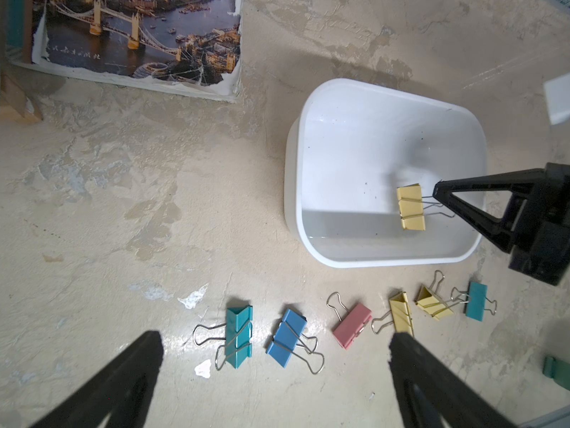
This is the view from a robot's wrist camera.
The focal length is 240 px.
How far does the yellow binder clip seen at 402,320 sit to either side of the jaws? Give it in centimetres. Right: 16.1 cm.
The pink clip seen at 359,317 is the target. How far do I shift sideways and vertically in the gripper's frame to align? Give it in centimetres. Right: 9.7 cm, down: 15.0 cm.
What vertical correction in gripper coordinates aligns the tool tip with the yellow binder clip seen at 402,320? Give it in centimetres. Down: 17.4 cm.
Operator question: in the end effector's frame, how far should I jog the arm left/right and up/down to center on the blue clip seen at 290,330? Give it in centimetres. Right: 1.3 cm, down: 14.1 cm.
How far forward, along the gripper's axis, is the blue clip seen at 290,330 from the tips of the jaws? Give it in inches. 4.5 in.
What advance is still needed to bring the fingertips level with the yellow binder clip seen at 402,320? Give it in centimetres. 15.4 cm.
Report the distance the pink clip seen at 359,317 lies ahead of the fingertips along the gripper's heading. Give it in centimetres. 13.8 cm.
